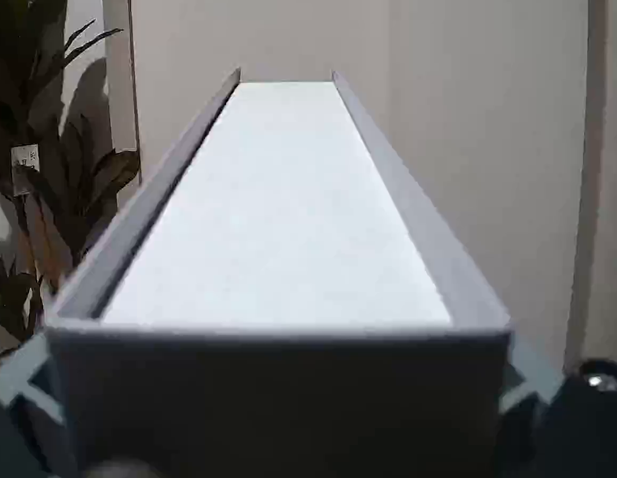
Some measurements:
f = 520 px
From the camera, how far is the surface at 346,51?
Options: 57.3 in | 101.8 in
57.3 in
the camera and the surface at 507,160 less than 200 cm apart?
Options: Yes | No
Yes
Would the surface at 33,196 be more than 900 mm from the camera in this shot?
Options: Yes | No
Yes
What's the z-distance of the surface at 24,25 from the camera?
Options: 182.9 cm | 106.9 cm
106.9 cm
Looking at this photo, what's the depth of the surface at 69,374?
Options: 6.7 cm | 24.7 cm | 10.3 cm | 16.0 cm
6.7 cm
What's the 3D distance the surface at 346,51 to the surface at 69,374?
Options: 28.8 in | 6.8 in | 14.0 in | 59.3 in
59.3 in
